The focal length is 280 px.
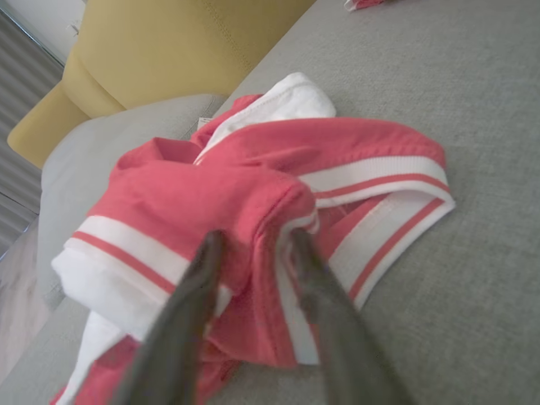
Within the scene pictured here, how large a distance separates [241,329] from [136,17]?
77.4cm

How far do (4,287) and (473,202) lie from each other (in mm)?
2815

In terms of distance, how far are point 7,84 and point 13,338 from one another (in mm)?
2549

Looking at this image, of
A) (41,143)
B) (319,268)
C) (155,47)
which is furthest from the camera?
(41,143)

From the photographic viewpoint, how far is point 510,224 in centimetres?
11.5

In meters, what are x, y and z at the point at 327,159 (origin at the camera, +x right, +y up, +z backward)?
(0.027, 0.021, -0.134)

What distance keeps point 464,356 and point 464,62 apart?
176 millimetres

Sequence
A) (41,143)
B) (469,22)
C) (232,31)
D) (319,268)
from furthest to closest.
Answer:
1. (41,143)
2. (232,31)
3. (469,22)
4. (319,268)

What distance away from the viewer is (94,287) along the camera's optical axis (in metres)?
0.106

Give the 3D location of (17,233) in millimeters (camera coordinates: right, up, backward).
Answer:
(-2671, -329, -2702)

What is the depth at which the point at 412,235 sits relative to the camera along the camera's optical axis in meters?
0.128

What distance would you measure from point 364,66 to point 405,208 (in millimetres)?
162

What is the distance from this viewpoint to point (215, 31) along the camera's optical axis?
51.2 cm

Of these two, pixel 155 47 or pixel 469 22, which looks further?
pixel 155 47

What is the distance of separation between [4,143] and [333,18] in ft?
11.324

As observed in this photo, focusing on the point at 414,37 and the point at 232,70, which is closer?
the point at 414,37

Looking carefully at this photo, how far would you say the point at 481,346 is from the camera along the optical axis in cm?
9.9

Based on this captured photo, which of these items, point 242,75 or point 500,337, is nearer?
point 500,337

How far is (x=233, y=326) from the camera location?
10.9 centimetres

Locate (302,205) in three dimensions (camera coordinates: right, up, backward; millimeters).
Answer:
(12, -1, -106)

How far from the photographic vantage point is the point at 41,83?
2604 millimetres

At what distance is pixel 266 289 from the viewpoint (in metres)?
0.103

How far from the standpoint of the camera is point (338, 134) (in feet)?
0.441
